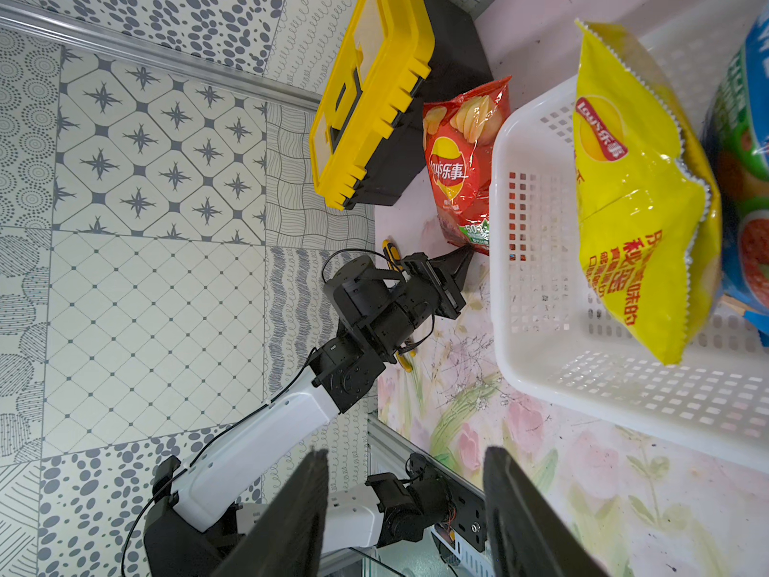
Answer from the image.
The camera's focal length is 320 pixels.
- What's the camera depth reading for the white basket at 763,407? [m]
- It's about 0.217 meters away.
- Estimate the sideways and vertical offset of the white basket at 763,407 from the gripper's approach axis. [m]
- The gripper should go 0.242 meters right and 0.080 meters down.
